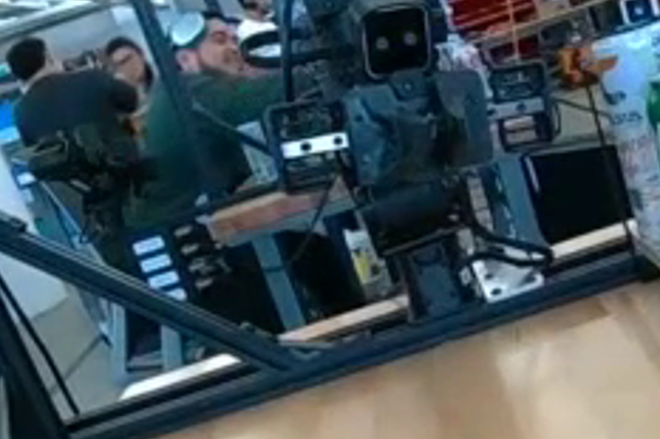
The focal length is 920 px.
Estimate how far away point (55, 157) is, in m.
2.78
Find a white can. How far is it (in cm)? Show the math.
Position in the image: (638, 52)
Endpoints: (634, 26), (634, 219)
Span in pixels = 219 - 26 = 193 px
True span ≈ 13.8 cm
Distance from the camera = focal length · true span / span in pixels = 920 · 13.8 / 193 = 65.8 cm
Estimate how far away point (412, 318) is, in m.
0.78
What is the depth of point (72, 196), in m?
2.75
